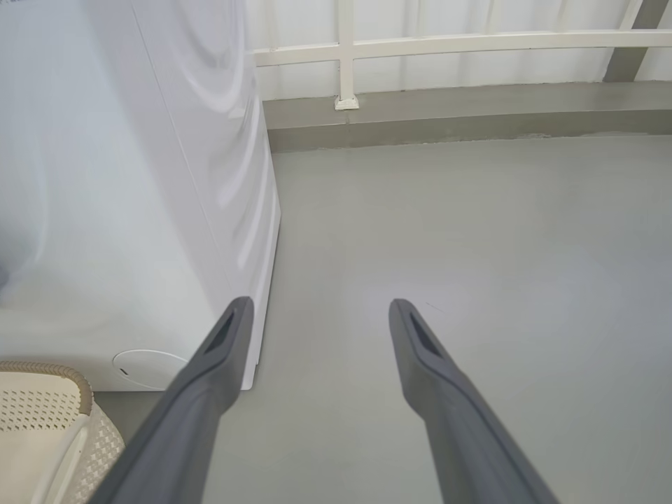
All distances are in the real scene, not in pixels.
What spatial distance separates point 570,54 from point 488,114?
352mm

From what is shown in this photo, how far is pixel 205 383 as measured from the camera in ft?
0.222

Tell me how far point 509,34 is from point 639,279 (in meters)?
0.661

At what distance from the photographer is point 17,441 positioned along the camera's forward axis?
16.31 inches

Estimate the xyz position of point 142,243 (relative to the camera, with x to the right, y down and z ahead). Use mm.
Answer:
(-157, -6, 265)

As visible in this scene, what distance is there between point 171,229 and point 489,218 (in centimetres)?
62.3

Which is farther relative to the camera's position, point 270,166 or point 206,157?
point 270,166

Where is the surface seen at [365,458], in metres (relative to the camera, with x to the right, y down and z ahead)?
(0.034, 0.242, 0.398)

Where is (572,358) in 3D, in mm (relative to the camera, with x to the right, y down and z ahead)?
(319, 145, 476)

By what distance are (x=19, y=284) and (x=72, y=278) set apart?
0.193ft

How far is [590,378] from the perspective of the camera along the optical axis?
1.492ft

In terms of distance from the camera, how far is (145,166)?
22.0cm

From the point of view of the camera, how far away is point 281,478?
38.5cm

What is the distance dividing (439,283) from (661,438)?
12.67 inches

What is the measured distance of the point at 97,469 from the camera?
1.030 ft

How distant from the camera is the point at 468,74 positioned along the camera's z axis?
100.7 centimetres

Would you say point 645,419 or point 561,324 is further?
point 561,324

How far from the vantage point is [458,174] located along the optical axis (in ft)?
2.687

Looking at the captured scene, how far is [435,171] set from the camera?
833 mm

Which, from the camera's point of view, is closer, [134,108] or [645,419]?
[134,108]

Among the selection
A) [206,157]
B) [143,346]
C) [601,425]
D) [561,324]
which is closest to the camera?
[206,157]

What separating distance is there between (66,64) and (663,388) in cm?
68.3

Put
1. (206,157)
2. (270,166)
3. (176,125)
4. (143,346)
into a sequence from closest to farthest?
(176,125) < (206,157) < (143,346) < (270,166)
